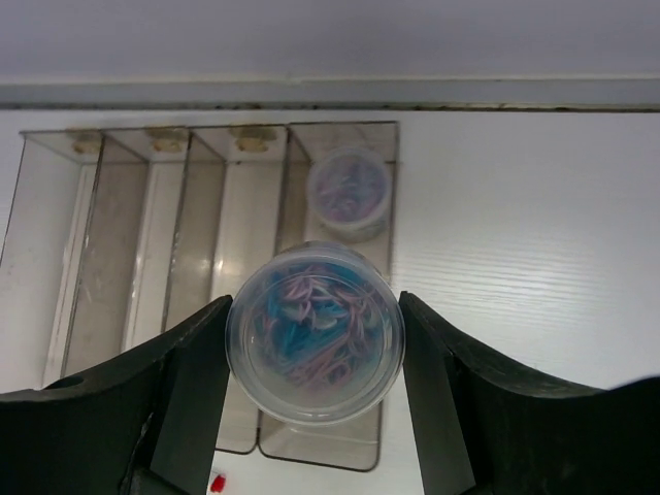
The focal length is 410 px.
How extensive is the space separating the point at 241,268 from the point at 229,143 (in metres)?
0.104

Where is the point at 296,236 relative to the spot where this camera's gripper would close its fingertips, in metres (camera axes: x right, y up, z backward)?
(-0.025, 0.031, -0.192)

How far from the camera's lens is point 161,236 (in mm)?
369

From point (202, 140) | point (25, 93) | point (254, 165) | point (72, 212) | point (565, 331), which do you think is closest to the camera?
point (565, 331)

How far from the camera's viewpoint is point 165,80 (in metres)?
0.412

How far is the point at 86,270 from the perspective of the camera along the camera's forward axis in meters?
0.378

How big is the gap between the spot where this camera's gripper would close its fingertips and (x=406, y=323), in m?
0.034

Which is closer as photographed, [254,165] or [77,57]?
[254,165]

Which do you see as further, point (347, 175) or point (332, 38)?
point (332, 38)

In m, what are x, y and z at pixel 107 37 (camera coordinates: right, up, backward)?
(-0.202, 0.192, -0.363)

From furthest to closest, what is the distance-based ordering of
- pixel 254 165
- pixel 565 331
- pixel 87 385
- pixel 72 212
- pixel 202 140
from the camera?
pixel 72 212, pixel 254 165, pixel 202 140, pixel 565 331, pixel 87 385

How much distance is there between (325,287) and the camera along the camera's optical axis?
0.137 metres

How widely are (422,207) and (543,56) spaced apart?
152mm

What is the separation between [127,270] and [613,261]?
1.304 feet

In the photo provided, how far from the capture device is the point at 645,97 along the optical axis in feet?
1.036

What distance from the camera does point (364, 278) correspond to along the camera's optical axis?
138 mm

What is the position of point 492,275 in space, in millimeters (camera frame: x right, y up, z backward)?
(121, -19, -308)

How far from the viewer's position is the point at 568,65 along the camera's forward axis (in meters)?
0.323

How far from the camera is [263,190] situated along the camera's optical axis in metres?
0.357

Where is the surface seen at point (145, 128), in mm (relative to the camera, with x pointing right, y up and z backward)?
(-153, 100, -332)

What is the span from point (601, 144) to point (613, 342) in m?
0.149

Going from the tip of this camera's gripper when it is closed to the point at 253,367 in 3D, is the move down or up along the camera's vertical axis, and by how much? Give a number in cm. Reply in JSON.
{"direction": "down", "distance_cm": 2.1}

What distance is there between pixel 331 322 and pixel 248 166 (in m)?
0.258

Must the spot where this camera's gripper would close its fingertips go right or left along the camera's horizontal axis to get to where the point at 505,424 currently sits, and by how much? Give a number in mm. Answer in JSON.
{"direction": "right", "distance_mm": 30}

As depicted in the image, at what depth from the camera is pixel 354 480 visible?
30.1 centimetres

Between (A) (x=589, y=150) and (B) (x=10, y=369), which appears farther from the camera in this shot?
(B) (x=10, y=369)

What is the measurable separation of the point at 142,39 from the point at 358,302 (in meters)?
0.351
